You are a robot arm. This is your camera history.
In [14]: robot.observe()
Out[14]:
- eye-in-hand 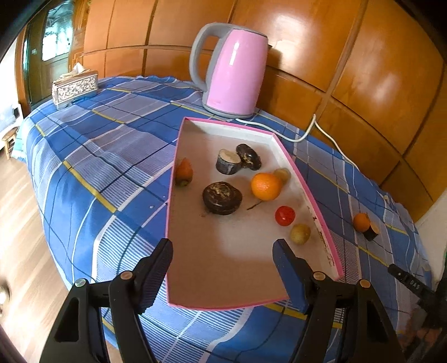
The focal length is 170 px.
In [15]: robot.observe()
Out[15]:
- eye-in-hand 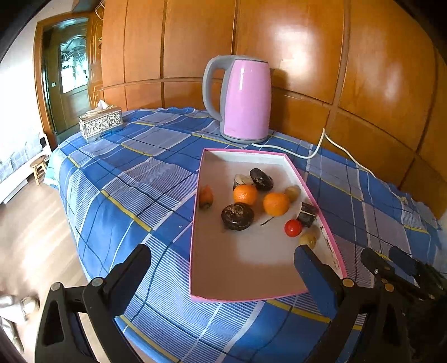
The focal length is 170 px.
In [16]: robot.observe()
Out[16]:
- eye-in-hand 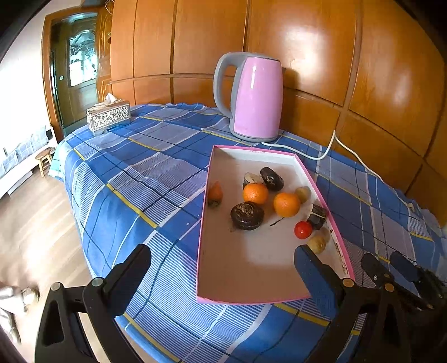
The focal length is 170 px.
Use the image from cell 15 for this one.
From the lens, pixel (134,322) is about 15.3 cm away.
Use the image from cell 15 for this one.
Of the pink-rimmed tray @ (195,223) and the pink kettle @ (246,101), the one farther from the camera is the pink kettle.
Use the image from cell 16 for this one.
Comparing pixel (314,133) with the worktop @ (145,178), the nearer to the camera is the worktop @ (145,178).
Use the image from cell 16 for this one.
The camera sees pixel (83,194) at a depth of 28.2 cm.
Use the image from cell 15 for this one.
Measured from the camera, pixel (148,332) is 14.7 cm away.
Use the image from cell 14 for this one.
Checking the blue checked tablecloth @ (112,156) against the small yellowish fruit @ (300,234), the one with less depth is the small yellowish fruit.
